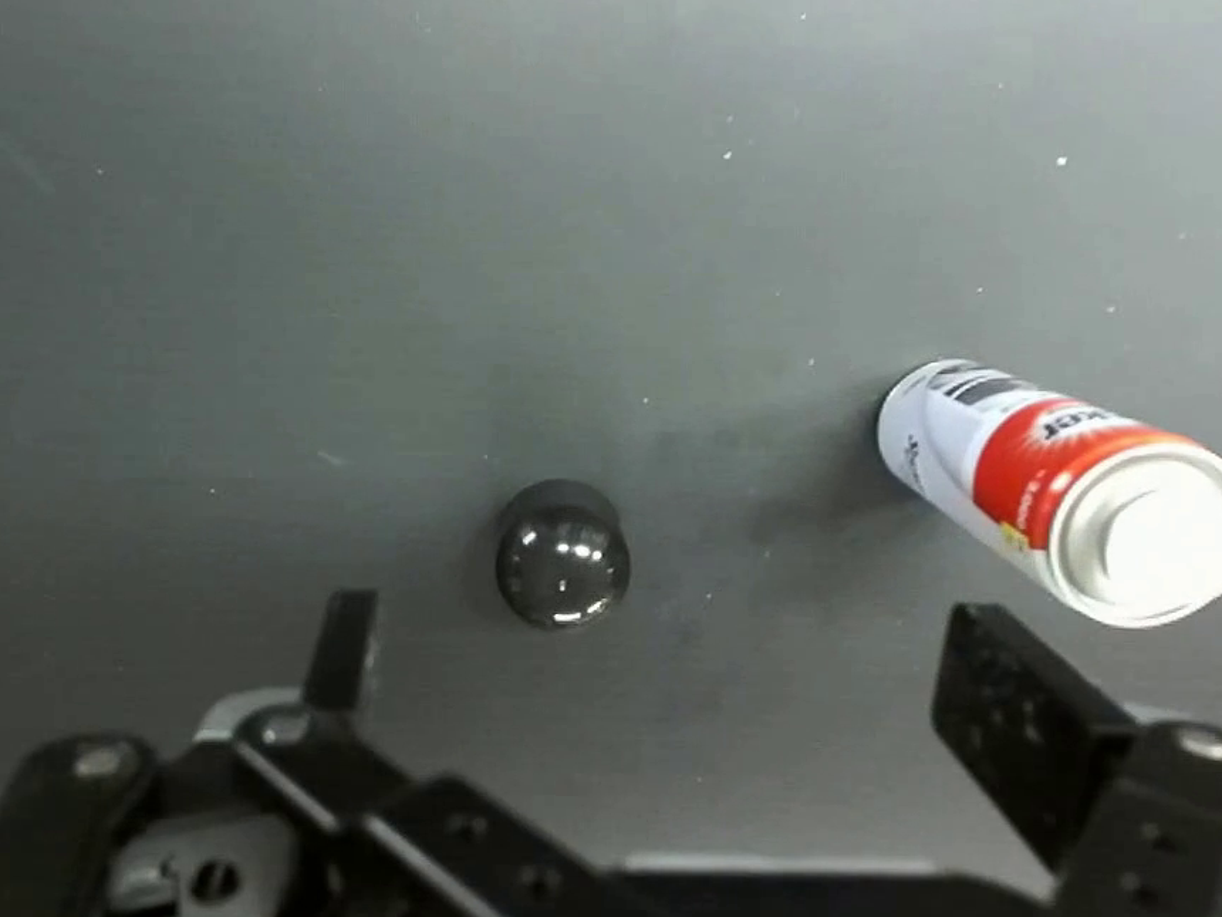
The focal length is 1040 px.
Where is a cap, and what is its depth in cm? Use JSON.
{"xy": [561, 563], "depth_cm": 38.9}
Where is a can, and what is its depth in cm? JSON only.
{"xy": [1047, 484], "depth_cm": 28.6}
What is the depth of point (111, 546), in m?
0.45
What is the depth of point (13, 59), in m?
0.39
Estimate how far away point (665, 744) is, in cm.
46.2
